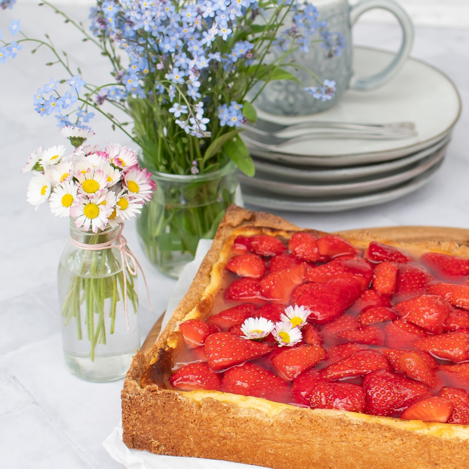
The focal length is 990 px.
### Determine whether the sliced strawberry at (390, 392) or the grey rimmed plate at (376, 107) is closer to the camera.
The sliced strawberry.

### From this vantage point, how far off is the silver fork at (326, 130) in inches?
34.7 inches.

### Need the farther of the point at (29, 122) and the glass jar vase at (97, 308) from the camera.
The point at (29, 122).

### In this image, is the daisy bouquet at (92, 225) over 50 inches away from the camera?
Nope.

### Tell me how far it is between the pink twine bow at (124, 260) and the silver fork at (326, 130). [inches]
10.8 inches.

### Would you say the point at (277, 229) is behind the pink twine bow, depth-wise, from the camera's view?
Yep.

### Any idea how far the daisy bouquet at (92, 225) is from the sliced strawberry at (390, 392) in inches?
8.6 inches.

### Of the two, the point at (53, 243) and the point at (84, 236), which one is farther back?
The point at (53, 243).

